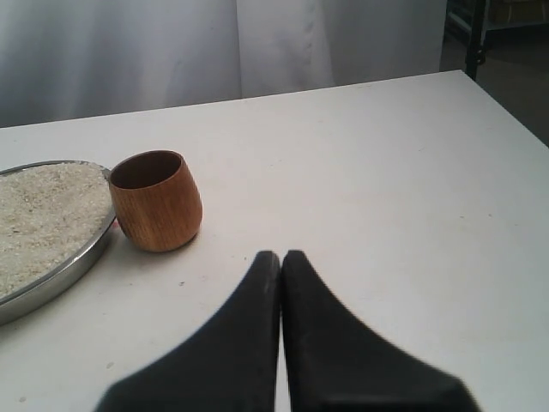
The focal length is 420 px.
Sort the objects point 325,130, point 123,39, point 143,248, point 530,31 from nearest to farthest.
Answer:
1. point 143,248
2. point 325,130
3. point 123,39
4. point 530,31

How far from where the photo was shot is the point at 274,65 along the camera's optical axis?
0.812m

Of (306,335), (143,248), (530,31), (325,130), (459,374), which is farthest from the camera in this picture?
(530,31)

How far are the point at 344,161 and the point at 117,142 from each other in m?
0.332

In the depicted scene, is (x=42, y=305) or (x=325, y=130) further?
(x=325, y=130)

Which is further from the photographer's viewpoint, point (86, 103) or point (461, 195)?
point (86, 103)

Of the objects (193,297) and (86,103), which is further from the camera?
(86,103)

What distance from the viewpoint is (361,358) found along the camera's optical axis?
0.216 feet

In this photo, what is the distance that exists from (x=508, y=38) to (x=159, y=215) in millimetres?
3481

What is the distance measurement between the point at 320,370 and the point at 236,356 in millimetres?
14

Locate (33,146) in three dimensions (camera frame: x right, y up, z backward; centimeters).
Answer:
(-35.8, 6.3, -63.3)

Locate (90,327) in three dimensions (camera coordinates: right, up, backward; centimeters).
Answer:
(-14.6, -11.0, -33.9)

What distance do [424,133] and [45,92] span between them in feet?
2.566

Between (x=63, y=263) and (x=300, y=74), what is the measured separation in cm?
58.9

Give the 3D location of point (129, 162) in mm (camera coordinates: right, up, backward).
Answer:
(-138, 25, -404)

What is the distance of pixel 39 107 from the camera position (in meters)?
0.924

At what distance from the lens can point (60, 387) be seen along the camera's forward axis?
0.297m

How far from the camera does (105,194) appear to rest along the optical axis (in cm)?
43.1

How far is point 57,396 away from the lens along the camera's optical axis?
29.1cm

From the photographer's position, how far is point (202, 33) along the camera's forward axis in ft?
2.657

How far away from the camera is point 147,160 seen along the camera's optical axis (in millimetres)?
414

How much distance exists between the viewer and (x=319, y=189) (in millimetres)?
463

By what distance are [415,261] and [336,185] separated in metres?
0.134
